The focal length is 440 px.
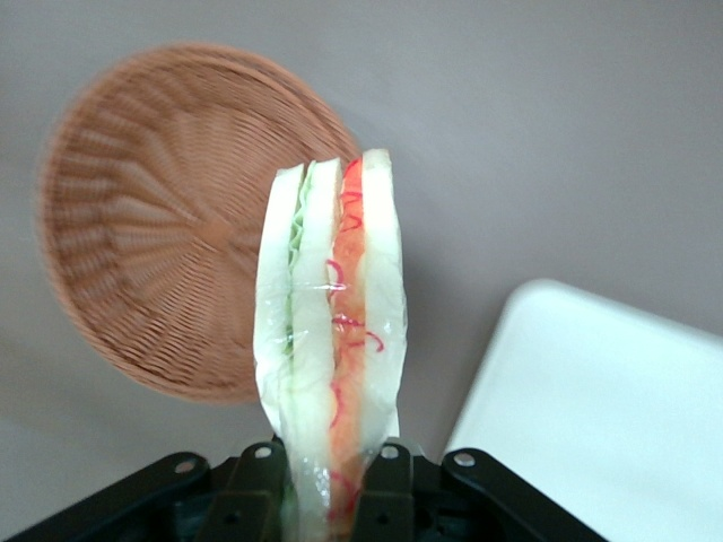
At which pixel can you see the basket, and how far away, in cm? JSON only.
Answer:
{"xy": [170, 216], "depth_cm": 39.9}

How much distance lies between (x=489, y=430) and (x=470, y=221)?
0.651 ft

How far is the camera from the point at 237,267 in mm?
400

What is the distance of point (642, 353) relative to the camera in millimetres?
388

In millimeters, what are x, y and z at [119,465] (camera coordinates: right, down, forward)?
(-263, 203, 467)

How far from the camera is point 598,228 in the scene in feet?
1.232

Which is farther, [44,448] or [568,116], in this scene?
[44,448]

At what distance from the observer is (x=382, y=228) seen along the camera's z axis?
0.158 metres

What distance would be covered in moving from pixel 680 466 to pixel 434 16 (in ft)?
1.497

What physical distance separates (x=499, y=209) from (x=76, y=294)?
38.0 cm

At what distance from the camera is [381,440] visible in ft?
0.407

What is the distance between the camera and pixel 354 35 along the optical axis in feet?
1.206

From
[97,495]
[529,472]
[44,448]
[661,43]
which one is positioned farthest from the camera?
[44,448]

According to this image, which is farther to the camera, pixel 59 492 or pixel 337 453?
pixel 59 492

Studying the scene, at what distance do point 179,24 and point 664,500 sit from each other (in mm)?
619

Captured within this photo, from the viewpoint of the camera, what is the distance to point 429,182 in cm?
38.3

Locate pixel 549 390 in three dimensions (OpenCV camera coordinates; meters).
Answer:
(0.170, 0.104, 0.402)

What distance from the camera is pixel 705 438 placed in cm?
39.5
